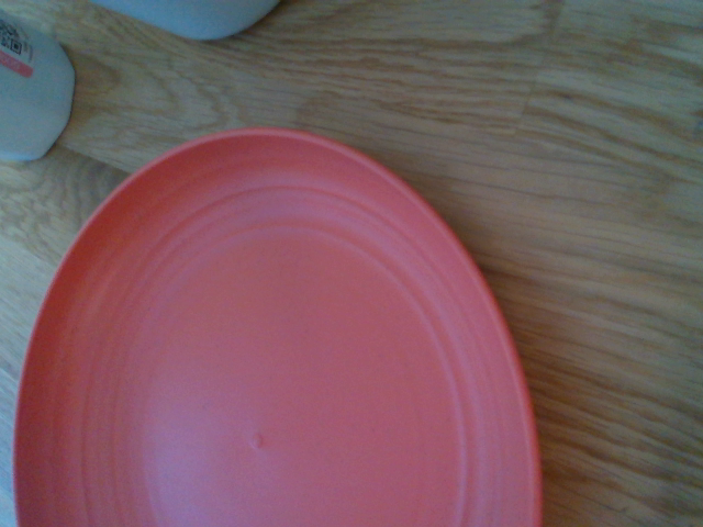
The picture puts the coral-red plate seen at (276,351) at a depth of 22.0 cm.
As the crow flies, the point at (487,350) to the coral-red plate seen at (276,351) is 7.6 cm.
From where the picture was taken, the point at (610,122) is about 17.8 cm away.
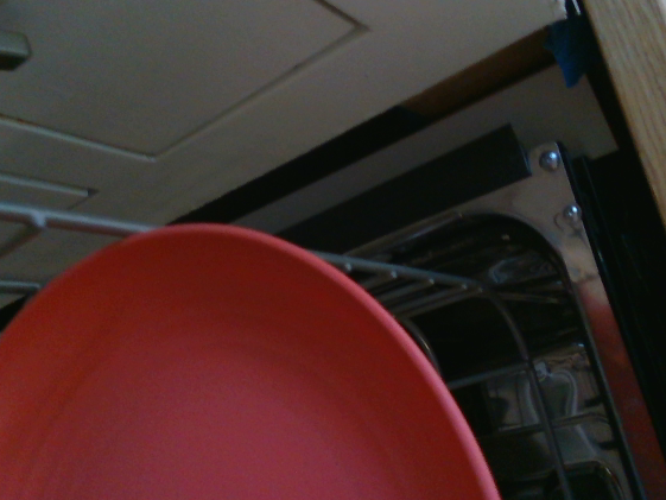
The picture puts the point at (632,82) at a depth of 29.2 cm.
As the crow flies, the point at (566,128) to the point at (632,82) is 6.2 cm.
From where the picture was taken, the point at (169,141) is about 34.3 cm away.
